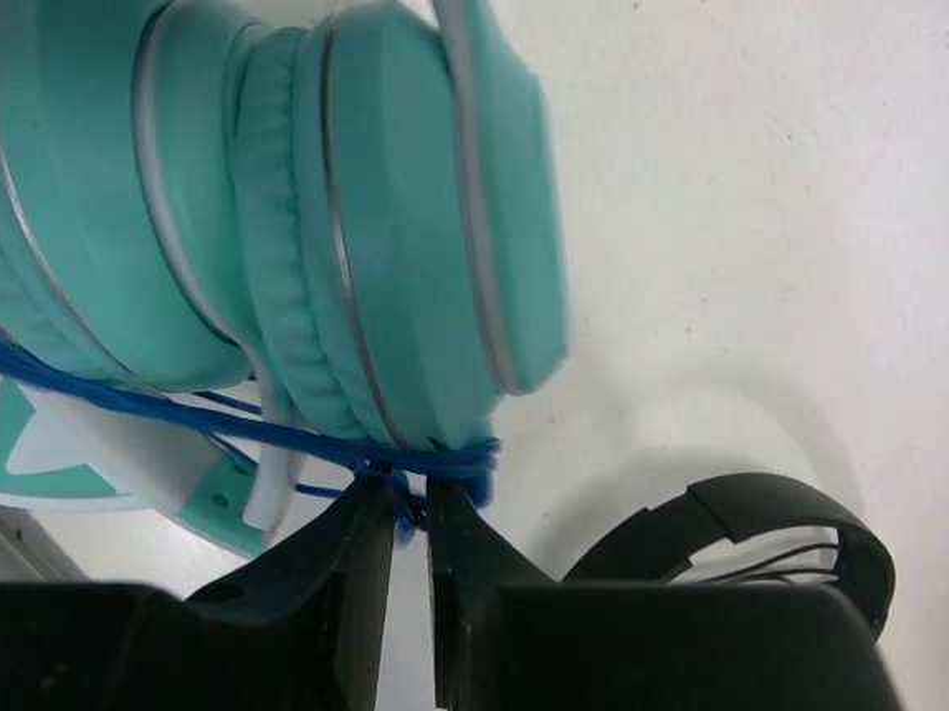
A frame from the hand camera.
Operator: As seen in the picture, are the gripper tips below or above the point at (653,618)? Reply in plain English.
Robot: The gripper tips appear above the point at (653,618) in the picture.
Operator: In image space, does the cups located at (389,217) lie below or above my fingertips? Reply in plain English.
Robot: In the camera image, the cups located at (389,217) is above the fingertips.
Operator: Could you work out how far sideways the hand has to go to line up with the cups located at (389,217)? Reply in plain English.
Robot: Roughly 0.1 centimeters to the left for the cups located at (389,217).
